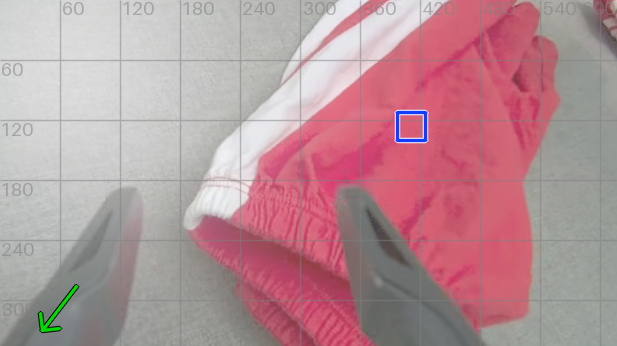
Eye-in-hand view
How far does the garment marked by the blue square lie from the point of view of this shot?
The camera is separated from the garment marked by the blue square by 24.8 centimetres.
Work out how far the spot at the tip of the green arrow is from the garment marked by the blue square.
distance from the spot at the tip of the green arrow to the garment marked by the blue square is roughly 20.8 centimetres
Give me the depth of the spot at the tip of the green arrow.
The z-distance from the camera to the spot at the tip of the green arrow is 6.4 centimetres.
